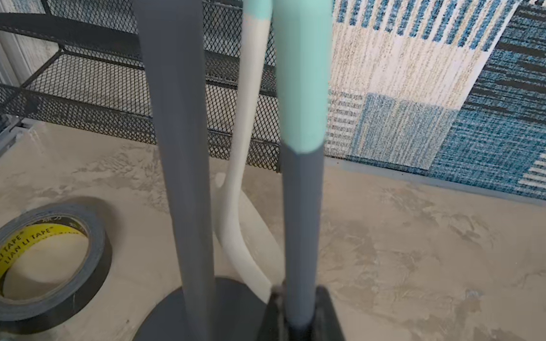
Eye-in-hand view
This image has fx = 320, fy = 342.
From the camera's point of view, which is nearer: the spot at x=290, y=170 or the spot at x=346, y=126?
The spot at x=290, y=170
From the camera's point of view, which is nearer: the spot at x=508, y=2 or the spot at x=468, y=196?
The spot at x=508, y=2
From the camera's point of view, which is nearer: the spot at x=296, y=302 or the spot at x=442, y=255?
The spot at x=296, y=302
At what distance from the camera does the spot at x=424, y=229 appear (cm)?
42.8 centimetres
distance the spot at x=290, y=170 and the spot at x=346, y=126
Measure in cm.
42.9 centimetres
